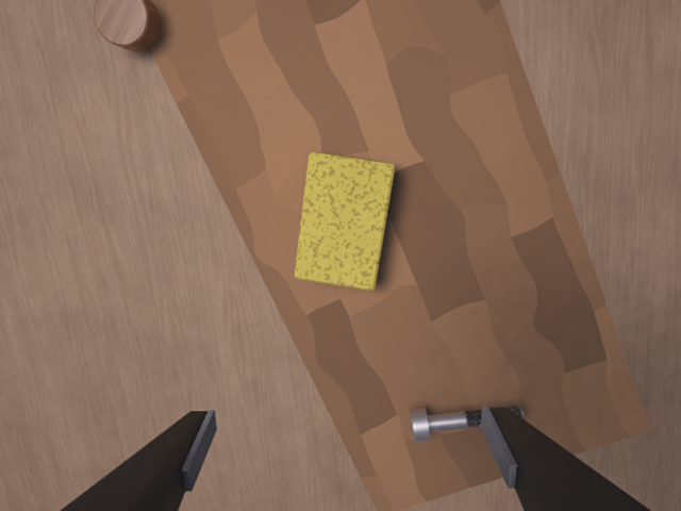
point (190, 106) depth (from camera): 40.6 cm
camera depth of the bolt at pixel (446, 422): 43.0 cm
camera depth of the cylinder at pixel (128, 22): 37.0 cm
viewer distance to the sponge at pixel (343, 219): 38.2 cm
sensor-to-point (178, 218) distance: 43.2 cm
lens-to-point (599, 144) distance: 38.9 cm
